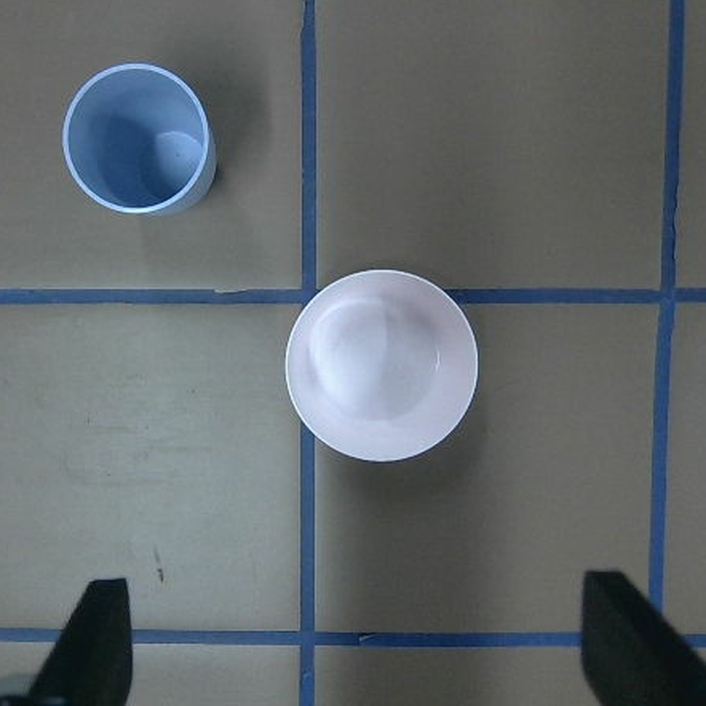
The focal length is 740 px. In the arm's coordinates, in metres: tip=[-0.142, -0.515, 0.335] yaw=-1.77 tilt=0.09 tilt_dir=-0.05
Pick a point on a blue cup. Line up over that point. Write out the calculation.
Blue cup: at (138, 142)
Spot straight below the gripper: (323, 397)
Gap right in the picture ≈ -0.118 m
Gap up in the picture ≈ 0.171 m
Picture right, in the arm's axes = (cos(yaw), sin(yaw)) = (cos(-1.77), sin(-1.77)) = (-0.198, -0.980)
Picture up, in the arm's axes = (-sin(yaw), cos(yaw)) = (0.980, -0.198)
Move = gap right × picture right + gap up × picture up = -0.118 × (-0.198, -0.980) + 0.171 × (0.980, -0.198) = (0.191, 0.082) m
Target = tip + move = (-0.142, -0.515) + (0.191, 0.082) = (0.049, -0.433) m
Length of the move = √(0.191² + 0.082²) = 0.208 m
Lined up before moving (within 0.02 m)? 0.208 ≥ 0.02, so no
